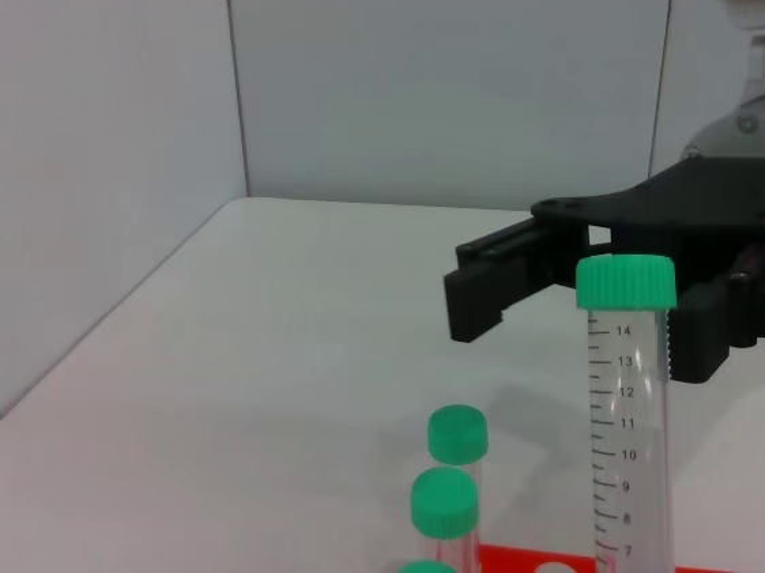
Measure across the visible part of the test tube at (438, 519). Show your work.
Real span ≈ 1.9 cm
Edge pixels: (413, 519), (477, 519)
Apparent span = 477 - 413 = 64 px
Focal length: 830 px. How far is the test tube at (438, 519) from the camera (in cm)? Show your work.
Distance from the camera = focal length × real span / apparent span = 830 × 1.9 / 64 = 24.6 cm
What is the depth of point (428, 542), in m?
0.255
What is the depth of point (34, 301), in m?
0.503
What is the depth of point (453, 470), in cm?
26.2
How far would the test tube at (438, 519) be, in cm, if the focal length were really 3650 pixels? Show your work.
Distance from the camera = focal length × real span / apparent span = 3650 × 1.9 / 64 = 108.4 cm
